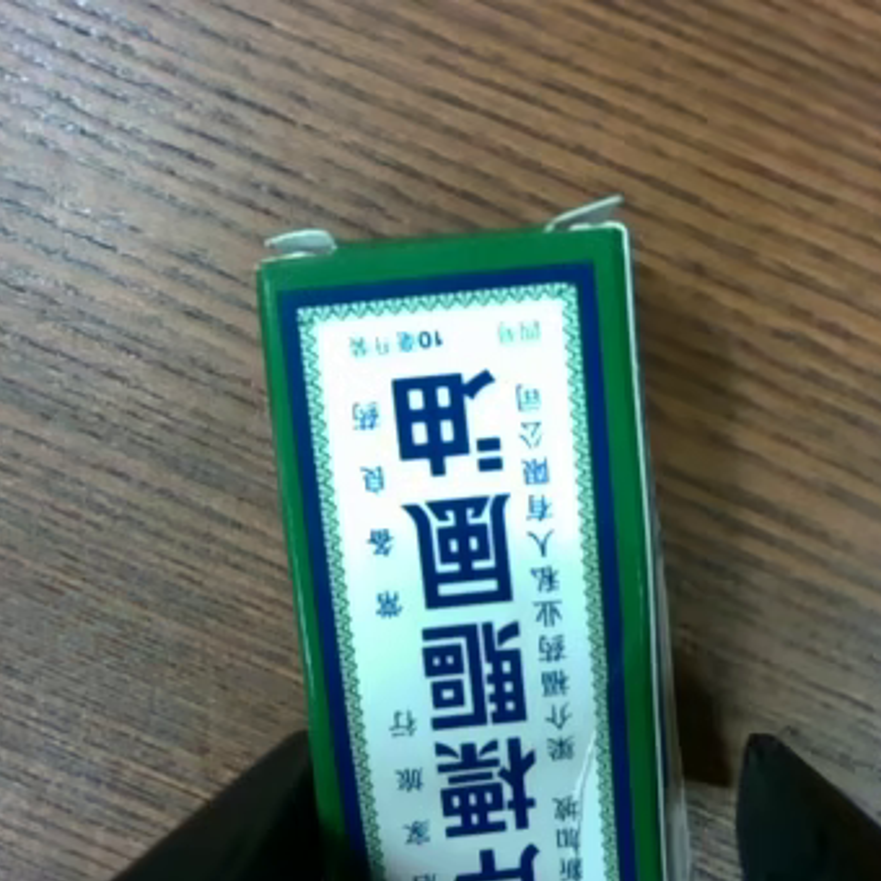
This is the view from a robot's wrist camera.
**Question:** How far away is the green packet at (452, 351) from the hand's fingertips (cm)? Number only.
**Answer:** 5.1

